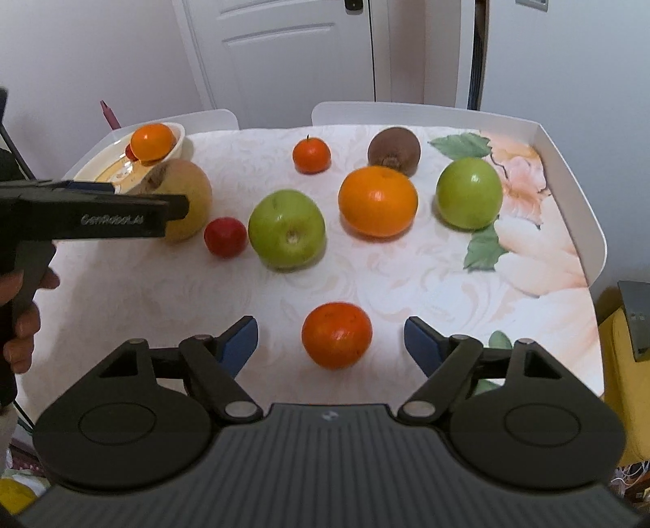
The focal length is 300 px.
i wonder if the small orange mandarin is wider than 19 mm
Format: JSON
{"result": true}
Seen from the camera, which is farther off, the small orange mandarin or the green apple? Format: JSON
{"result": "green apple"}
Is the kiwi farther from the camera than the red cherry tomato, or is it the other way around? Format: JSON
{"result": "kiwi"}
What is the true 3D distance from the red cherry tomato at (224, 235) to the small orange mandarin at (336, 334)? (Unit: mm) No need to be exact. Format: JSON
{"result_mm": 119}
